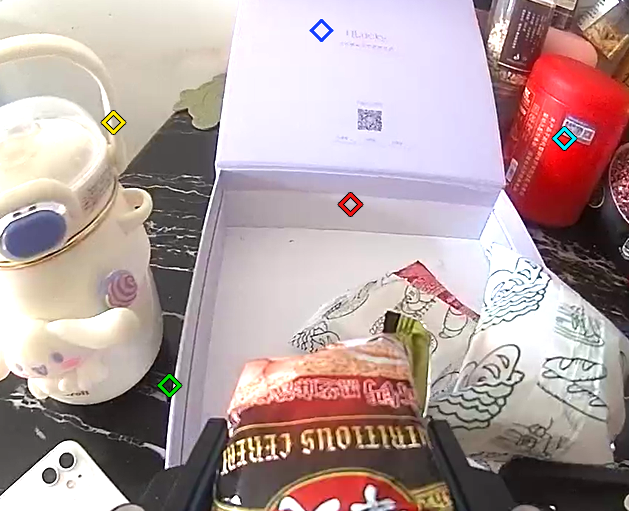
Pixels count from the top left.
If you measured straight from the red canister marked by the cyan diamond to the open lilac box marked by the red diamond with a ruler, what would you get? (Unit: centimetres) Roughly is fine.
roughly 20 centimetres
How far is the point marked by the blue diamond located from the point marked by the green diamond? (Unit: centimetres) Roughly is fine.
roughly 31 centimetres
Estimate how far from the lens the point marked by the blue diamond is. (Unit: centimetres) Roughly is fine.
roughly 36 centimetres
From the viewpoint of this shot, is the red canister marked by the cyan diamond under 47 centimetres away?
yes
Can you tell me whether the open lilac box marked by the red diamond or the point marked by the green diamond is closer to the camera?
the point marked by the green diamond
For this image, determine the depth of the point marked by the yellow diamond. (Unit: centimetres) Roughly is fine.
roughly 18 centimetres
